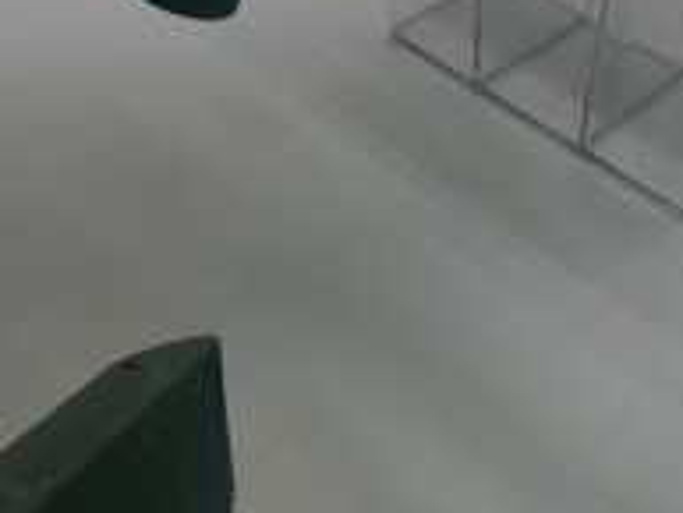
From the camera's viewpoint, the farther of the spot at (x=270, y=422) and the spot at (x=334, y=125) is the spot at (x=334, y=125).
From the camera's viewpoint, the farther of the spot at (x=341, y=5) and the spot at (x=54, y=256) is the spot at (x=341, y=5).
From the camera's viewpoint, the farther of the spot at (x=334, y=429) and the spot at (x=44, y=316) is the spot at (x=44, y=316).
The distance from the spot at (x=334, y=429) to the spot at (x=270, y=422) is 0.014m.
